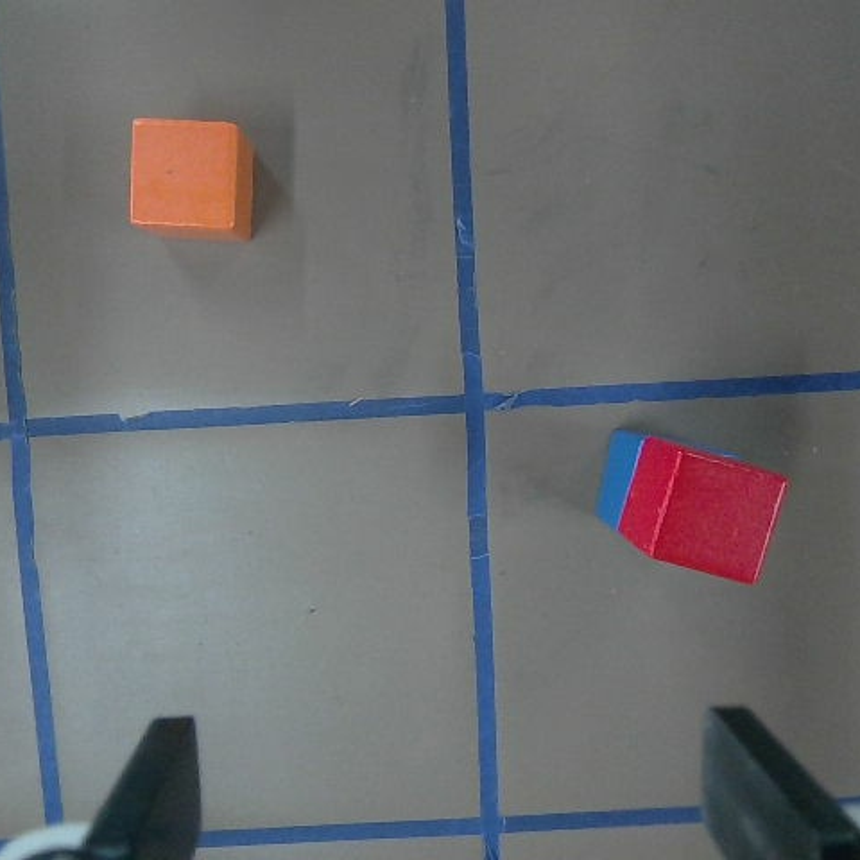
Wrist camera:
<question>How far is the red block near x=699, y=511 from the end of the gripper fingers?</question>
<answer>0.233 m</answer>
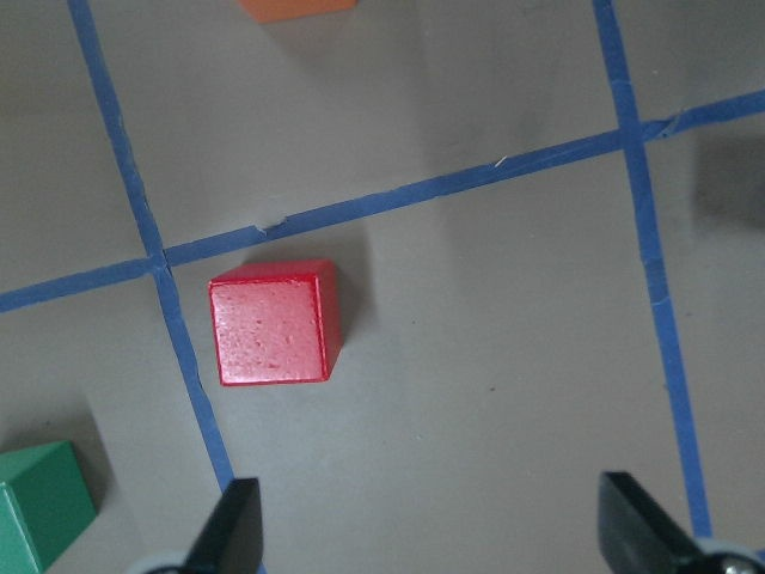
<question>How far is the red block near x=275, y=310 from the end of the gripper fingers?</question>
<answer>0.109 m</answer>
